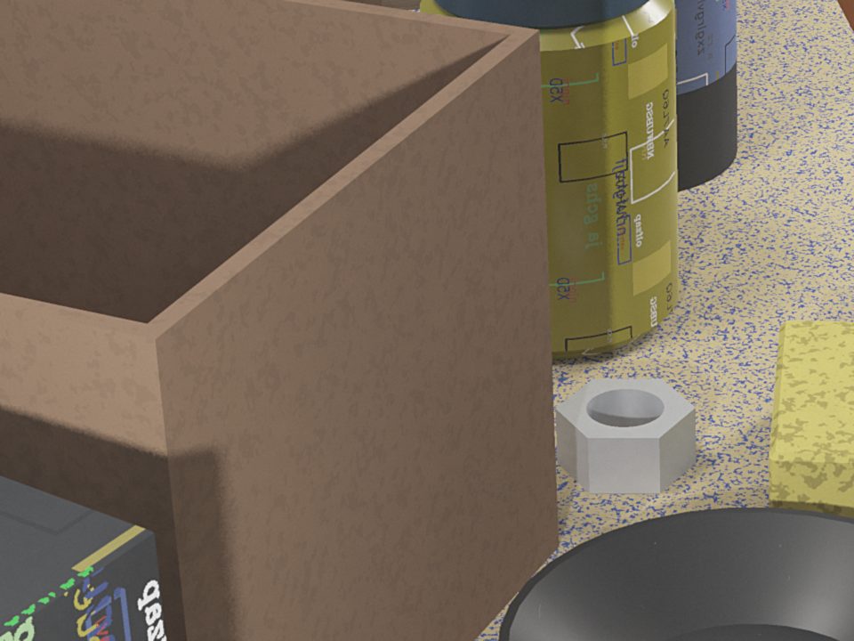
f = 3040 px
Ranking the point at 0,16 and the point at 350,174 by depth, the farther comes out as the point at 0,16.
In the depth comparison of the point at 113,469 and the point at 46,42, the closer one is the point at 113,469.
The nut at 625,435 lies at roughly 37.3 in from the camera.
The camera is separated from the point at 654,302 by 40.8 in.
